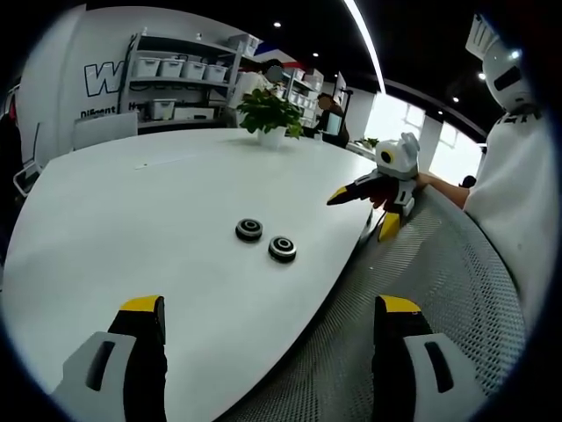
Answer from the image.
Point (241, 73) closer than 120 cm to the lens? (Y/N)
N
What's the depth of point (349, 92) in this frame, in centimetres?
about 175.9 cm
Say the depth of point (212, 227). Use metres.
about 0.303 m
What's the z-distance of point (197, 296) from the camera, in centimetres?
about 18.8 cm
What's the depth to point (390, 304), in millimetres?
about 83 mm
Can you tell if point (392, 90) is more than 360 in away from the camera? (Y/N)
N
